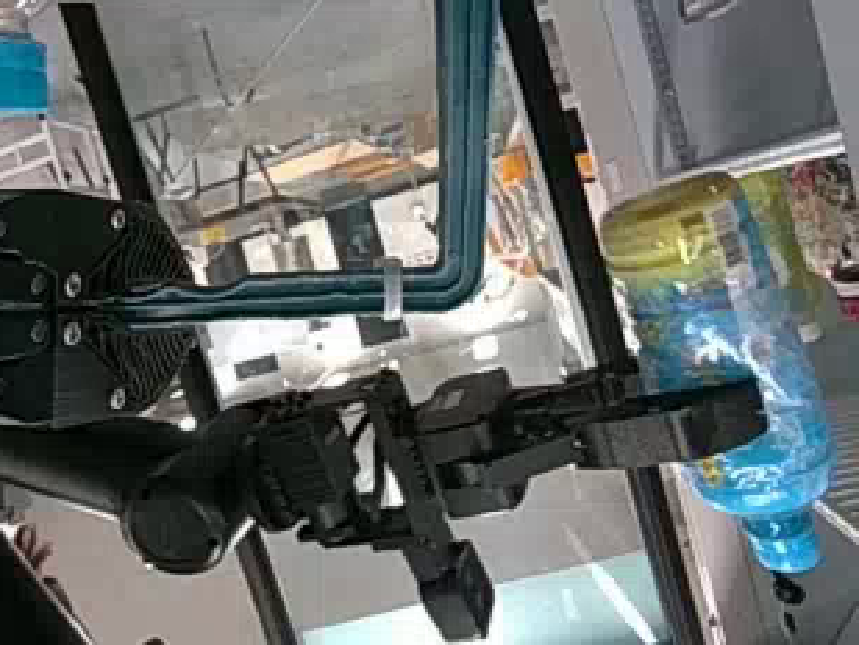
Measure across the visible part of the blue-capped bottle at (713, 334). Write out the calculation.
Actual size ≈ 20.8 cm
Opposite edges: (660, 189), (800, 570)
Size in the image = √((800 - 660)² + (570 - 189)²) = 406 px
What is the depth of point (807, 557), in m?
0.30
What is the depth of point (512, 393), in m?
0.35
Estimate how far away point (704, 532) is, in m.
0.73
